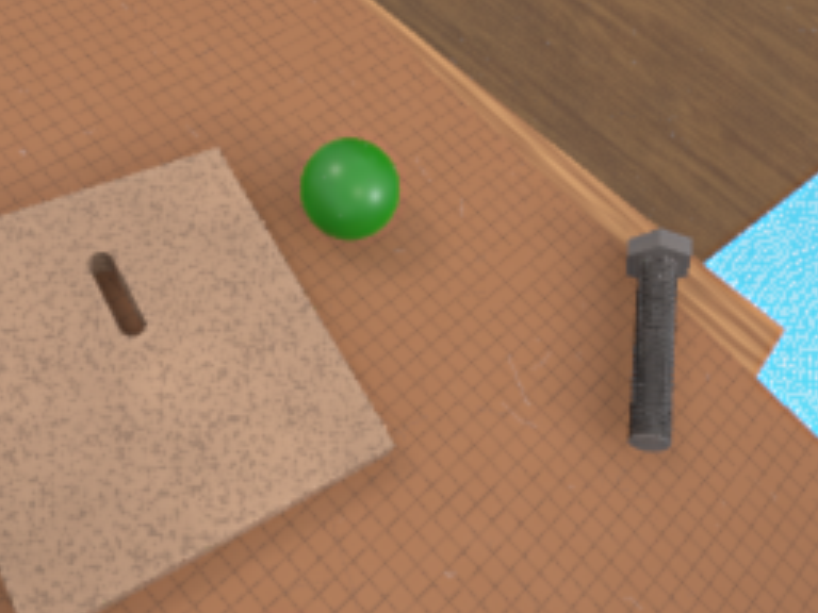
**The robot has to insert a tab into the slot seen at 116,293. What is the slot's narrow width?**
Approx. 0.9 cm.

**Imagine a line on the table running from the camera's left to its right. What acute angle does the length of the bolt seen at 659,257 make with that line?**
Approx. 78 degrees.

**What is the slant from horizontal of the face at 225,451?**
Approx. 0 degrees.

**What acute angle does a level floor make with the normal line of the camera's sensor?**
Approx. 58 degrees.

